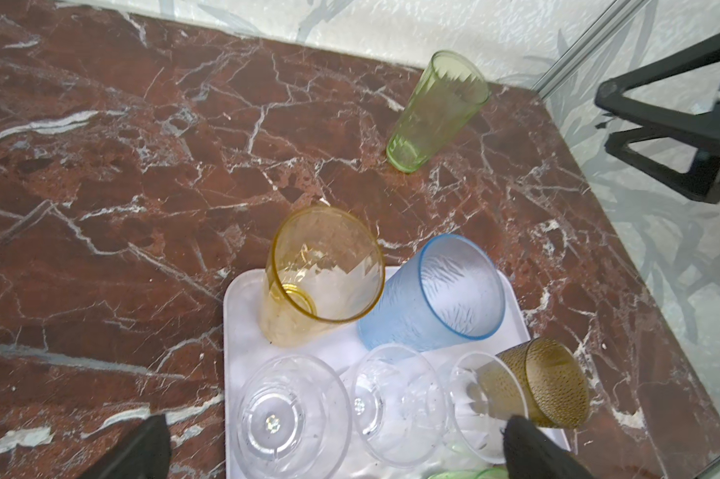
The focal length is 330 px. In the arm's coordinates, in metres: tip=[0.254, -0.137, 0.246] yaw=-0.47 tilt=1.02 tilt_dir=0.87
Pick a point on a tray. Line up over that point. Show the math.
Tray: pixel (337, 348)
Spot straight below the gripper: (241, 445)
Gap right in the image ≈ 0.088 m
Gap up in the image ≈ 0.083 m
Image right, in the arm's axes = (cos(yaw), sin(yaw)) = (cos(-0.47), sin(-0.47)) = (0.892, -0.453)
Image up, in the arm's axes = (-sin(yaw), cos(yaw)) = (0.453, 0.892)
Move = gap right × image right + gap up × image up = 0.088 × (0.892, -0.453) + 0.083 × (0.453, 0.892) = (0.116, 0.034) m
Target = tip + move = (0.254, -0.137) + (0.116, 0.034) = (0.370, -0.103) m
Distance to move = √(0.116² + 0.034²) = 0.121 m
Lined up already (within 0.02 m)? 0.121 ≥ 0.02, so no
